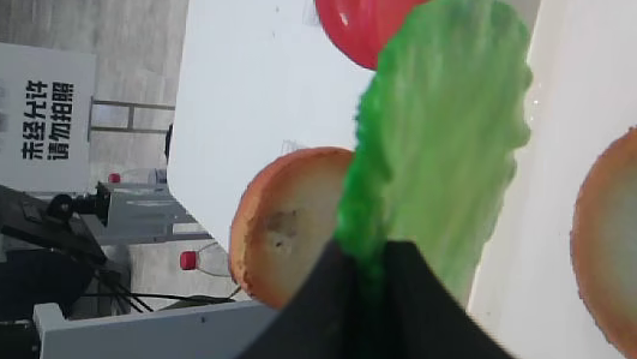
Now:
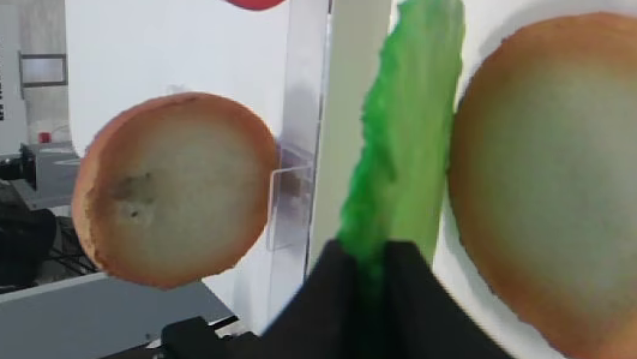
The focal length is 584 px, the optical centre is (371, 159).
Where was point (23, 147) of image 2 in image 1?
[99, 184]
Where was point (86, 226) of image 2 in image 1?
[243, 249]
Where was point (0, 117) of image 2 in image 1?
[65, 155]
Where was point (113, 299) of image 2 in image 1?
[167, 338]
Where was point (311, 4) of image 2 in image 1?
hidden
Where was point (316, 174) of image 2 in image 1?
hidden
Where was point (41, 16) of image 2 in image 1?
[112, 65]
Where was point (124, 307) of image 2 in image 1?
[175, 348]
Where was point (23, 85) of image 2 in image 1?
[90, 129]
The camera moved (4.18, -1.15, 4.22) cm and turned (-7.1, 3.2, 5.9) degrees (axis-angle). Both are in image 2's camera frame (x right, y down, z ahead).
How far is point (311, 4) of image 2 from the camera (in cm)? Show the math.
Same point in image 1: hidden, so can't triangulate
Depth by eye ≈ 26.4 cm
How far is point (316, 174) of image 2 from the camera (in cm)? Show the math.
Same point in image 1: hidden, so can't triangulate
Depth by eye ≈ 24.5 cm
